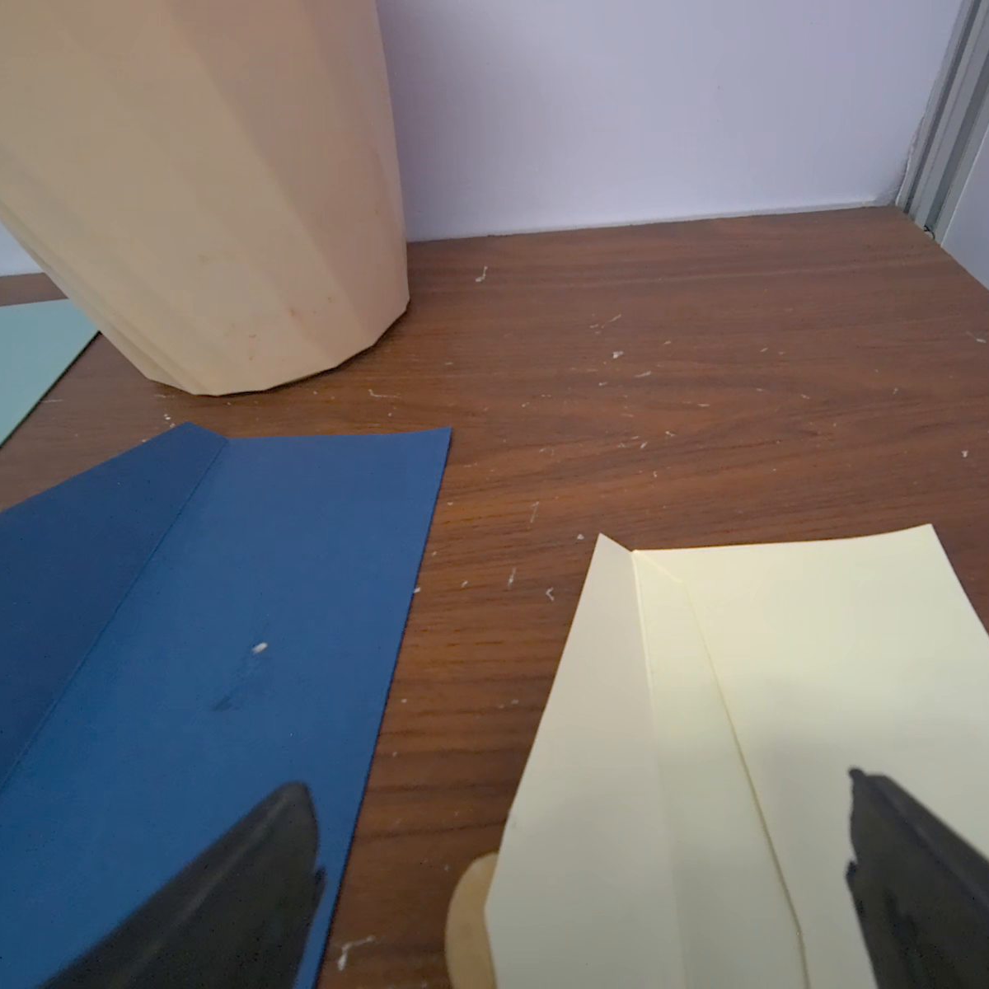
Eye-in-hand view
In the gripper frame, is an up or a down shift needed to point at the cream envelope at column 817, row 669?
down
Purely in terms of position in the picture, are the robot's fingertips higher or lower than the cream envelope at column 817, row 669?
lower
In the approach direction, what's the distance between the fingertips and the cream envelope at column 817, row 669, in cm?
8.5 centimetres
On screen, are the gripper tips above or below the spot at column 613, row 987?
above
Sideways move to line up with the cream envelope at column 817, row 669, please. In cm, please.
right 9.2 centimetres
